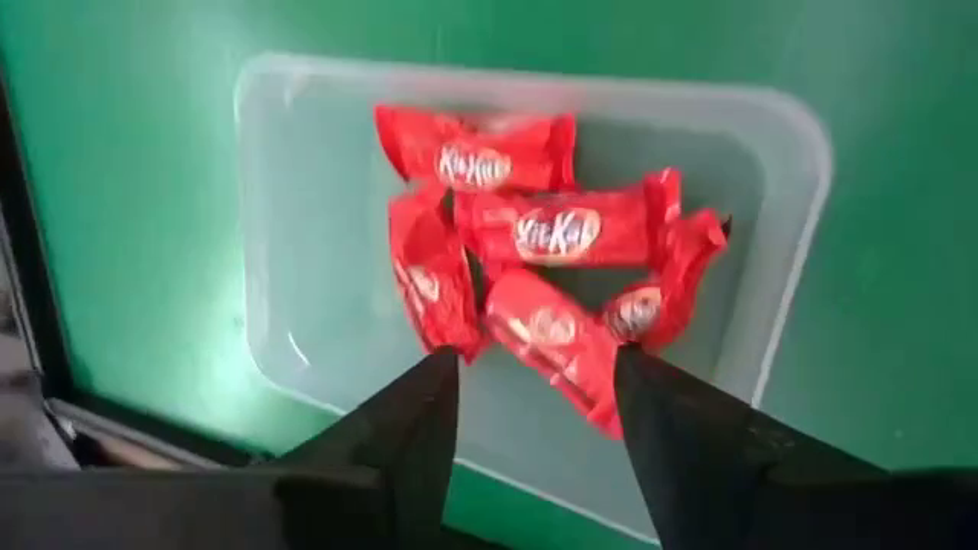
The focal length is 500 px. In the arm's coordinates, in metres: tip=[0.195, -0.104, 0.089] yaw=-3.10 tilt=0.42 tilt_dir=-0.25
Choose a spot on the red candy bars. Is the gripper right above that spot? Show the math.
Red candy bars: pixel (529, 275)
Going straight down, the gripper lands at: (614, 280)
Error right in the picture ≈ -0.029 m
Error up in the picture ≈ 0.003 m
Picture right, in the arm's axes = (cos(yaw), sin(yaw)) = (cos(-3.10), sin(-3.10)) = (-0.999, -0.042)
Picture up, in the arm's axes = (-sin(yaw), cos(yaw)) = (0.042, -0.999)
Move = error right × picture right + error up × picture up = -0.029 × (-0.999, -0.042) + 0.003 × (0.042, -0.999) = (0.029, -0.002) m
Target = tip + move = (0.195, -0.104) + (0.029, -0.002) = (0.224, -0.106) m
Length of the move = √(0.029² + (-0.002)²) = 0.029 m
Lined up (within 0.02 m)? 0.029 ≥ 0.02, so no
